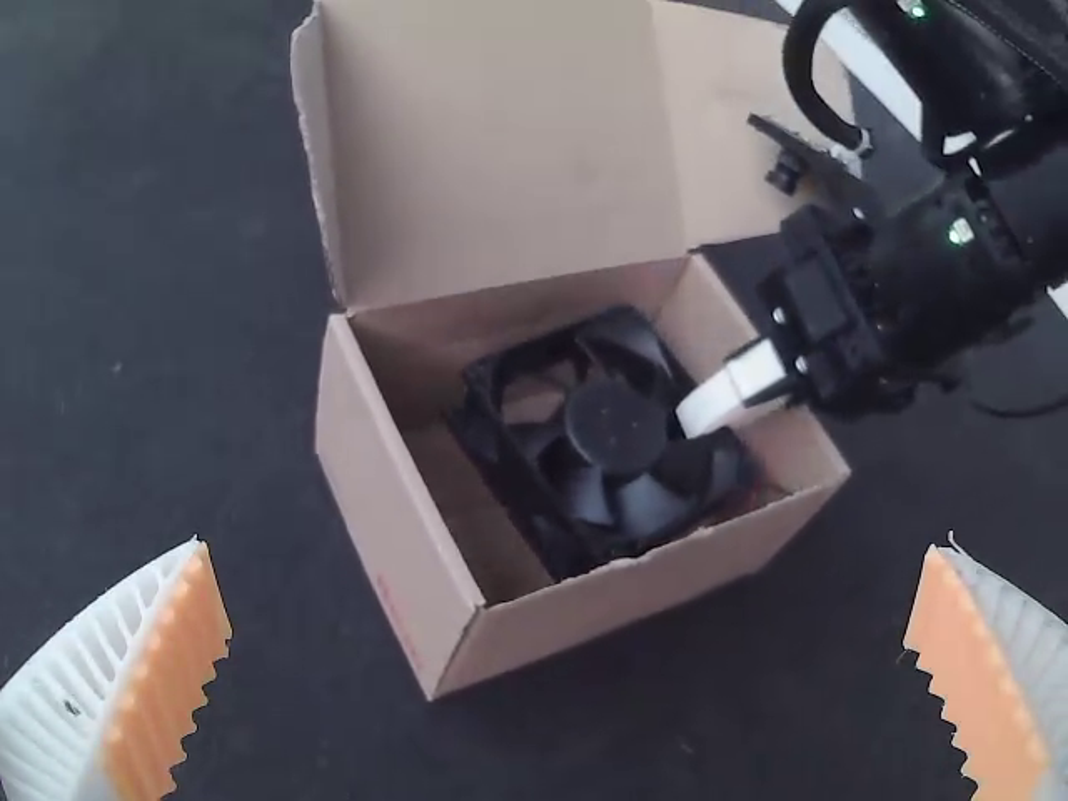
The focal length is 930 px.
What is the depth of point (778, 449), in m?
0.392
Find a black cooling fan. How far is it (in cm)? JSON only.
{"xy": [599, 438], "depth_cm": 35.1}
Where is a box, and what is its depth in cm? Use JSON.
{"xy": [436, 553], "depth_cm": 28.7}
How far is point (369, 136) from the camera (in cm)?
32.0
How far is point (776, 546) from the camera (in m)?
0.410
